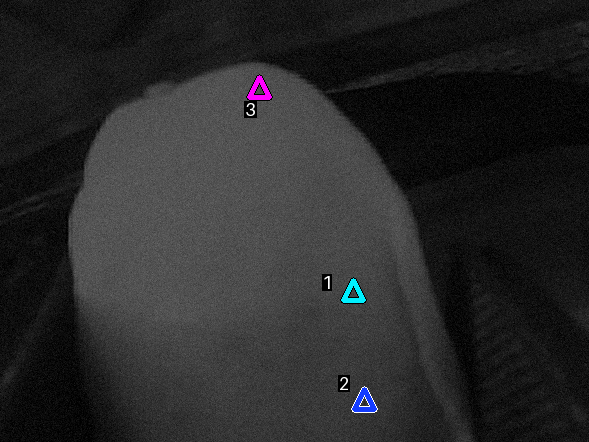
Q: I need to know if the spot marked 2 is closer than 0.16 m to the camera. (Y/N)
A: Y
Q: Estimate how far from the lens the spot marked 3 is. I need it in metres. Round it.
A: About 0.11 m
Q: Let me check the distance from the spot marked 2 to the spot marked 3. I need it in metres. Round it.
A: About 0.04 m
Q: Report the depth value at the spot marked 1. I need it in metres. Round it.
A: About 0.10 m
